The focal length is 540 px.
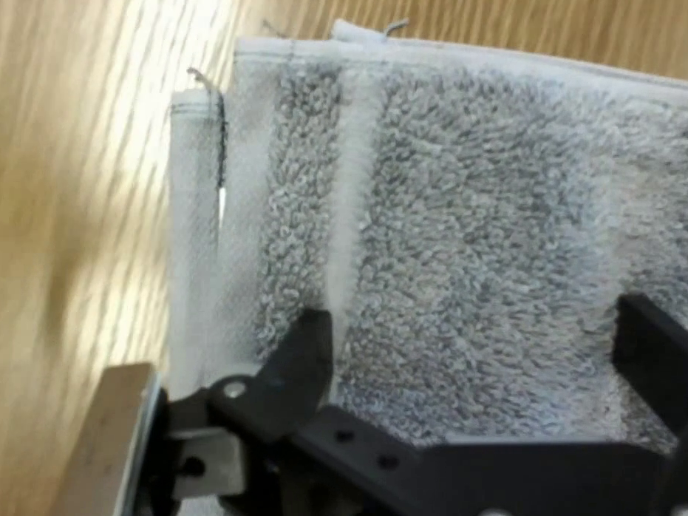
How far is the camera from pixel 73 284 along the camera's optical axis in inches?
6.33

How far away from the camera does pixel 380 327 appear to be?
0.150m

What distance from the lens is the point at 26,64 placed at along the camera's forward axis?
15.3cm

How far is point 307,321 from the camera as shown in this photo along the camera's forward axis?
0.142 meters

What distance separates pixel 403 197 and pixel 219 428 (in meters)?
0.075

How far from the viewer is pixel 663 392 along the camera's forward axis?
0.414 ft

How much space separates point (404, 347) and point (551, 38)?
9.9 cm

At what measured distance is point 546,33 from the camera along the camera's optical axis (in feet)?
0.508

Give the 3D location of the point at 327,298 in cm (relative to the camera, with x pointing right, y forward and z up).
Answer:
(-0.4, 15.0, -1.1)

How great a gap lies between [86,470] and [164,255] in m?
0.083

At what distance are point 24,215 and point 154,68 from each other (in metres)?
0.055

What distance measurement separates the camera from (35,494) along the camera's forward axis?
0.167m

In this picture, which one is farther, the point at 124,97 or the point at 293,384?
the point at 124,97

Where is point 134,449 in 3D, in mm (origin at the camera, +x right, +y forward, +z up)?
(-34, 90, -31)

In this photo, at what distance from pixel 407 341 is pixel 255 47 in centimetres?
8.6

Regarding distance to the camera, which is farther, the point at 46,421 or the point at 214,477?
the point at 46,421

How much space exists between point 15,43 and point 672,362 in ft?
0.616

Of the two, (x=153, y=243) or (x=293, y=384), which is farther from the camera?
(x=153, y=243)

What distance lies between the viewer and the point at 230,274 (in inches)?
5.88

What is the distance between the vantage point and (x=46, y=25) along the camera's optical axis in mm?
153

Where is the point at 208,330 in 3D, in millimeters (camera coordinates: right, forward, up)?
(-38, 154, -20)
